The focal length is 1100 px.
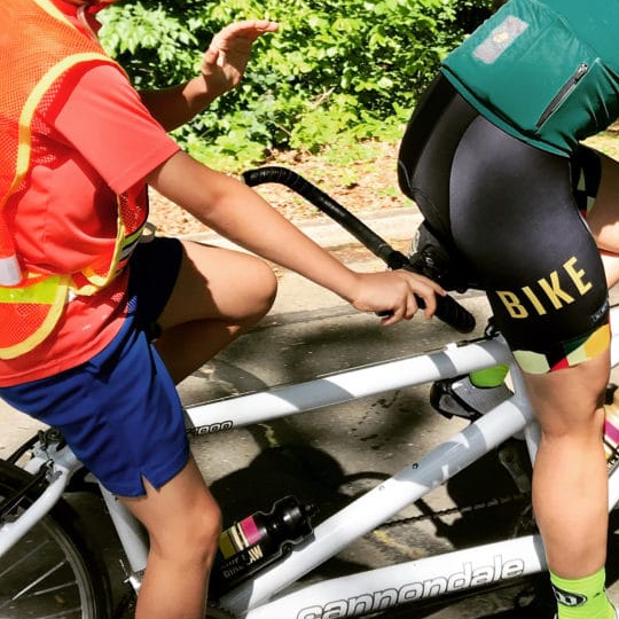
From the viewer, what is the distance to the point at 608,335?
2497 mm

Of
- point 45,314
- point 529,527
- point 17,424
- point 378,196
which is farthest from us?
point 378,196

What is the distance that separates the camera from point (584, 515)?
2.63m

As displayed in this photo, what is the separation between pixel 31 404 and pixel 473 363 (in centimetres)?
105

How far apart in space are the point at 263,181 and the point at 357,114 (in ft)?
17.7

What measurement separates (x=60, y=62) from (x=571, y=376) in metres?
1.32

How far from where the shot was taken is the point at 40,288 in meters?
2.08

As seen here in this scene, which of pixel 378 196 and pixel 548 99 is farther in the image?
pixel 378 196

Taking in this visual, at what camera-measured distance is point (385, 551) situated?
3366 millimetres

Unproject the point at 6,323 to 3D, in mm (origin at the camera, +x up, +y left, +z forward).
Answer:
(-26, 569, 2090)

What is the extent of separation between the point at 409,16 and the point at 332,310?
125 inches

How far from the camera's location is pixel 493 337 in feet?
8.81

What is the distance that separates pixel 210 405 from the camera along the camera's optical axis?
2497 mm

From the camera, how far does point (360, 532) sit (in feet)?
8.58

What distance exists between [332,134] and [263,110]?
1.63 feet

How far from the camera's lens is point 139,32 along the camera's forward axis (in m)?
6.73

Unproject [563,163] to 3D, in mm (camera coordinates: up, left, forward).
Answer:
(321, -558, 2385)

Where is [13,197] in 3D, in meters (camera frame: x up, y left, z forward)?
(0.20, 0.53, 1.99)

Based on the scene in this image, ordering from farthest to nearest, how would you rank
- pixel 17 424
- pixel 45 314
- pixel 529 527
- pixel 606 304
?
pixel 17 424
pixel 529 527
pixel 606 304
pixel 45 314

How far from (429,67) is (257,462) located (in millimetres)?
4807

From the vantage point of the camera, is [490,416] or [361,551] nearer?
[490,416]

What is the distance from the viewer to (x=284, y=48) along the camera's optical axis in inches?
297

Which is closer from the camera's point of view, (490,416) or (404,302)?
(404,302)
